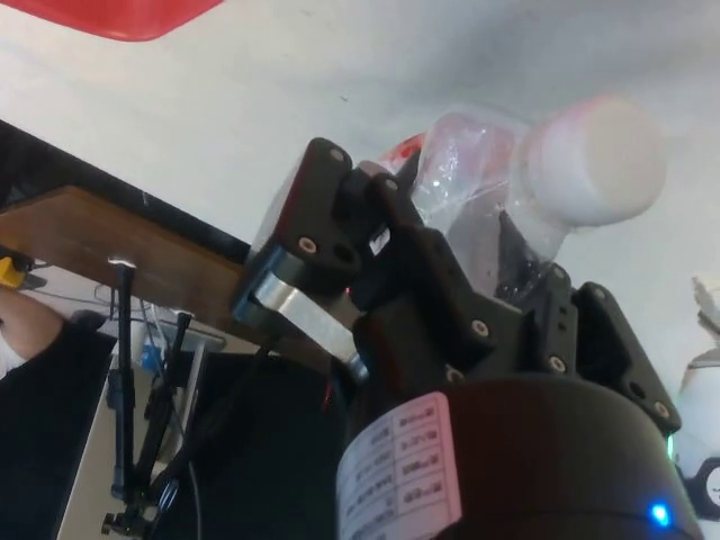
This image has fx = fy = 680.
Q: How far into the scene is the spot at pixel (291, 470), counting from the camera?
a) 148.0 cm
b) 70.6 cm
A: a) 148.0 cm
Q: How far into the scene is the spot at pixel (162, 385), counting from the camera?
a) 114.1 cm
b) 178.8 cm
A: a) 114.1 cm
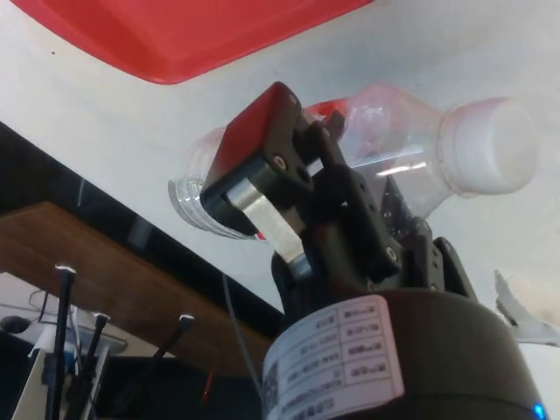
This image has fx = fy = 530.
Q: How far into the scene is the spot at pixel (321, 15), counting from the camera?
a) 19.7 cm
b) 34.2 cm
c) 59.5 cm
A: b) 34.2 cm
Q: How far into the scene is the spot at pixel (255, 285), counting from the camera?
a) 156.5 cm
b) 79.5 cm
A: b) 79.5 cm
